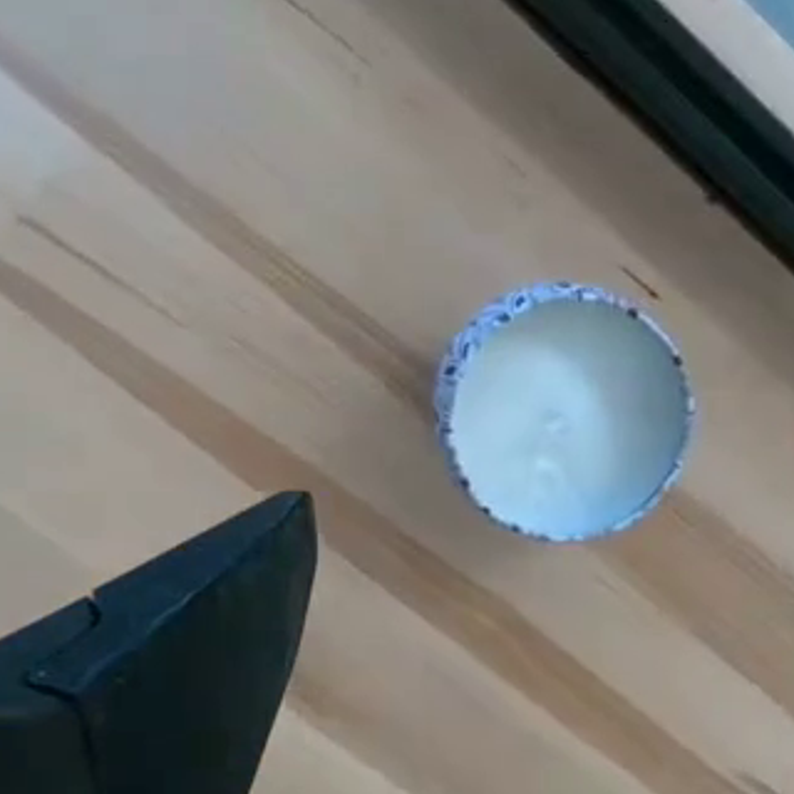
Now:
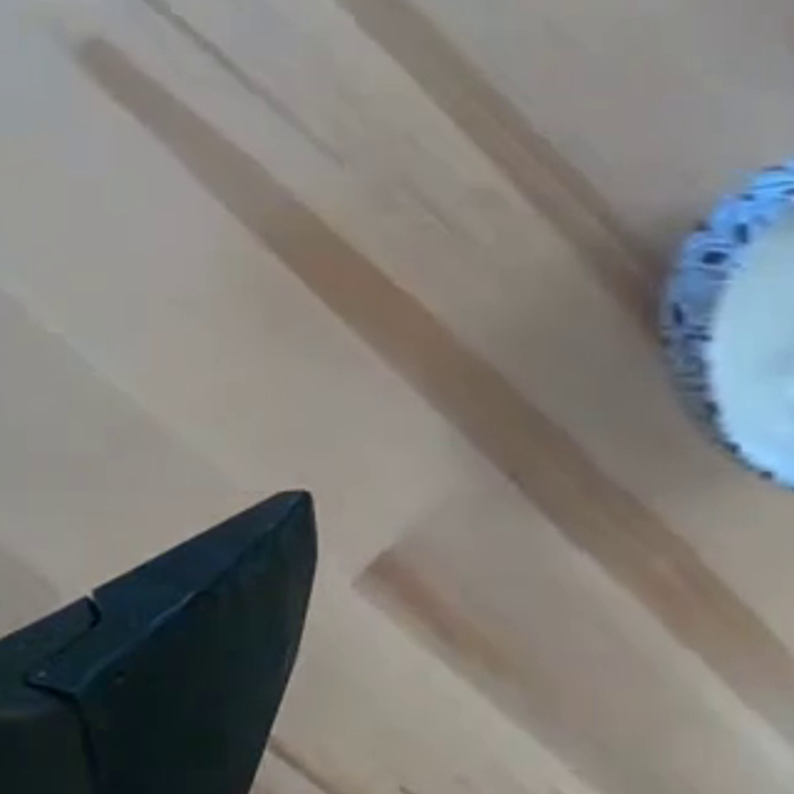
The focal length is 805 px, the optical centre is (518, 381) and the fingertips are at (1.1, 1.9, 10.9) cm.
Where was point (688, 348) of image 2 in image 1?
[443, 439]
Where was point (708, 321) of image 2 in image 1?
[448, 417]
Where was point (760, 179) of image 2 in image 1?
[485, 309]
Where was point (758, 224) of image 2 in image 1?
[473, 344]
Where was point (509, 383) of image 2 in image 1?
[335, 483]
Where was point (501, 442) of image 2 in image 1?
[334, 530]
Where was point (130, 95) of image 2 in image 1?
[18, 294]
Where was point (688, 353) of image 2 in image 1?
[443, 443]
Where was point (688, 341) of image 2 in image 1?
[442, 434]
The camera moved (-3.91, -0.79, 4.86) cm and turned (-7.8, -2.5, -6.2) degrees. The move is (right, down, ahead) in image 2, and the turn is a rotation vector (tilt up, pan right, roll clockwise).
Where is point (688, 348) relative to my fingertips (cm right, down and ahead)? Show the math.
In image 1: (443, 439)
Lens distortion: small
Corrected for the turn = (443, 439) rotated by (7.8, 2.5, 6.2) degrees = (478, 323)
Shift in x = 478 − 688 = -210 px
Pixels from centre = 478 − 518 = -40 px
Depth = (focal length × move right − pixels from centre × move ahead) ÷ shift = (805 × (-3.91) − (-40) × 4.86) ÷ (-210) = (-3147.55 − (-194.4)) ÷ (-210) = -2953.15 ÷ (-210) = 14.1 cm
Right of the camera = (x − centre x) × depth ÷ focal length = (688 − 518) × 14.1 ÷ 805 = 3.0 cm
Down from the camera = (y − centre y) × depth ÷ focal length = (348 − 381) × 14.1 ÷ 805 = -0.6 cm
From the fingertips = (right, down, depth) − fingertips = (3.0, -0.6, 14.1) − (1.1, 1.9, 10.9) = (1.9, -2.5, 3.2) cm
Between the fingers? no
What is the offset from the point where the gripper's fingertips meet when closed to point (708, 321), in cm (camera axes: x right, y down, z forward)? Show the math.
In image 1: (448, 417)
Lens distortion: small
Corrected for the turn = (448, 417) rotated by (7.8, 2.5, 6.2) degrees = (486, 302)
Shift in x = 486 − 708 = -222 px
Pixels from centre = 486 − 518 = -32 px
Depth = (focal length × move right − pixels from centre × move ahead) ÷ shift = (805 × (-3.91) − (-32) × 4.86) ÷ (-222) = (-3147.55 − (-155.52)) ÷ (-222) = -2992.03 ÷ (-222) = 13.5 cm
Right of the camera = (x − centre x) × depth ÷ focal length = (708 − 518) × 13.5 ÷ 805 = 3.2 cm
Down from the camera = (y − centre y) × depth ÷ focal length = (321 − 381) × 13.5 ÷ 805 = -1.0 cm
From the fingertips = (right, down, depth) − fingertips = (3.2, -1.0, 13.5) − (1.1, 1.9, 10.9) = (2.1, -2.9, 2.6) cm
Between the fingers? no
